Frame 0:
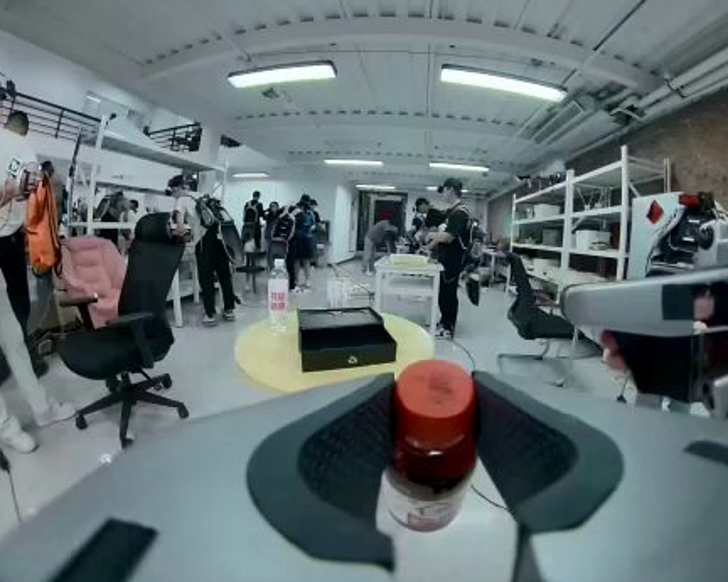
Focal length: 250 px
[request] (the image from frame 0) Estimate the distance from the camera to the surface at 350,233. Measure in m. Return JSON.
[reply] {"value_m": 5.5}
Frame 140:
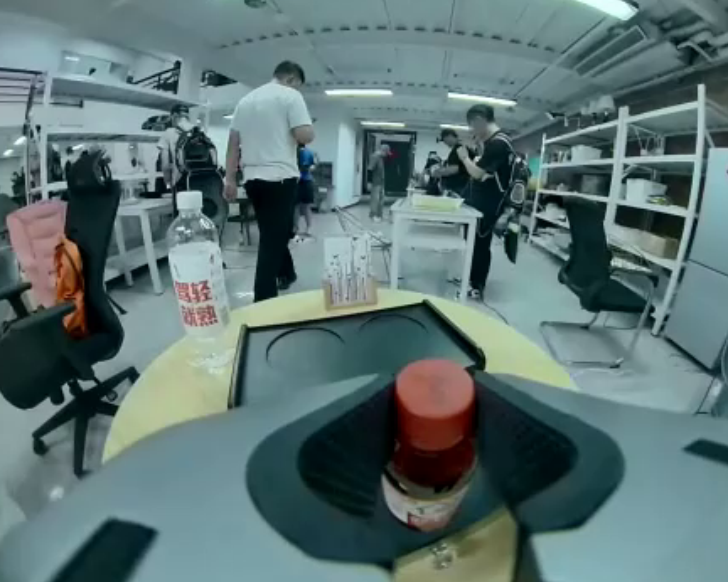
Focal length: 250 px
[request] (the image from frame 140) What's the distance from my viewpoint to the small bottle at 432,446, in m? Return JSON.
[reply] {"value_m": 0.1}
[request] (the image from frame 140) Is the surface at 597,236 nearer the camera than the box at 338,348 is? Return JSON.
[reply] {"value": false}
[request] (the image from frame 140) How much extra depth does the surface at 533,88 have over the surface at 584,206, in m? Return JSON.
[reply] {"value_m": 1.8}
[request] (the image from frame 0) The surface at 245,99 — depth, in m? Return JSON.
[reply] {"value_m": 3.1}
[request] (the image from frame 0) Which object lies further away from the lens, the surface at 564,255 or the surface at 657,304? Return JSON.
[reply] {"value": "surface at 564,255"}
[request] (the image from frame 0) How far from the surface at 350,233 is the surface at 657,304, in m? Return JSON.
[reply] {"value_m": 5.6}
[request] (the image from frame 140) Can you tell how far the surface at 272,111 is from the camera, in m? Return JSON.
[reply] {"value_m": 1.3}
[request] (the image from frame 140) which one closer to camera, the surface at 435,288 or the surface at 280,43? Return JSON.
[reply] {"value": "surface at 435,288"}
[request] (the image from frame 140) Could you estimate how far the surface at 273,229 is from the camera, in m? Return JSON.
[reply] {"value_m": 1.7}
